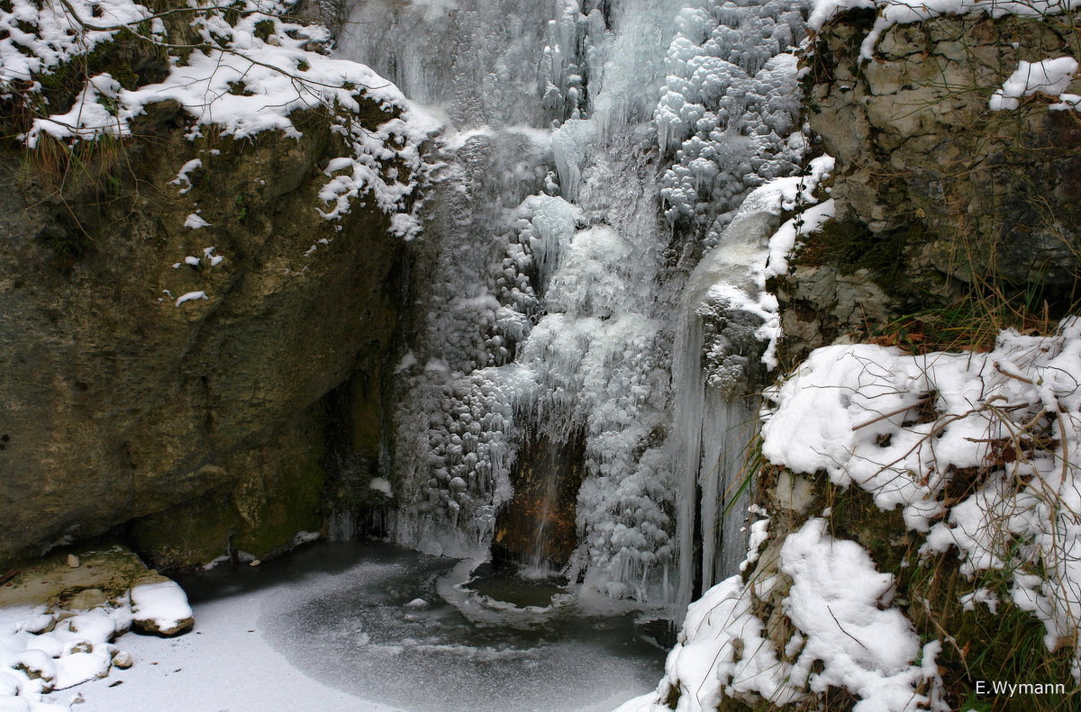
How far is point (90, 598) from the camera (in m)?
4.113
